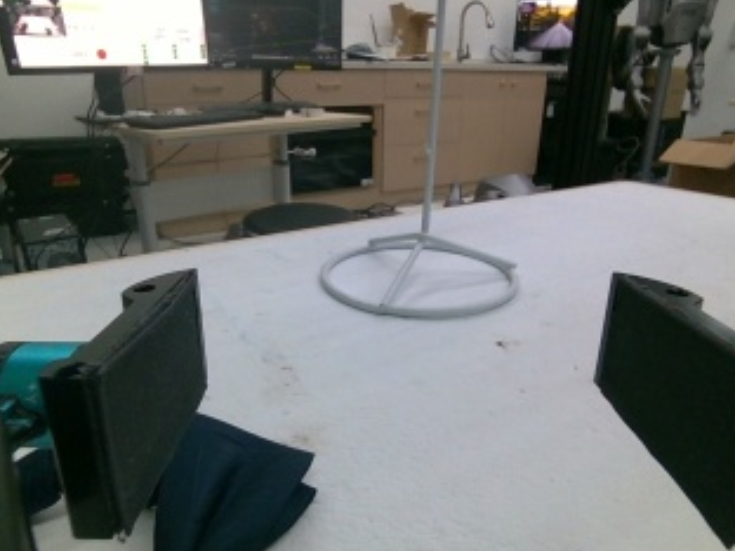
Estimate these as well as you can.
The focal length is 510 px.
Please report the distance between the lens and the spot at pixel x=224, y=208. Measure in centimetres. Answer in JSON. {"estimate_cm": 208.5}
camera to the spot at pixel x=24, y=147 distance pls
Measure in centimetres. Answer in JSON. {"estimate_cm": 228.8}
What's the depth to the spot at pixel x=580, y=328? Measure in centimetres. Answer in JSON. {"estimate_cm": 29.8}
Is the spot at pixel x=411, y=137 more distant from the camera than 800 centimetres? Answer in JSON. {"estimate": false}
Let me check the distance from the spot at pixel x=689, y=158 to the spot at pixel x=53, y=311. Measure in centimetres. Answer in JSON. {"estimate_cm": 262.9}
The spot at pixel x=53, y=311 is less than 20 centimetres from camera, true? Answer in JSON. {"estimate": false}
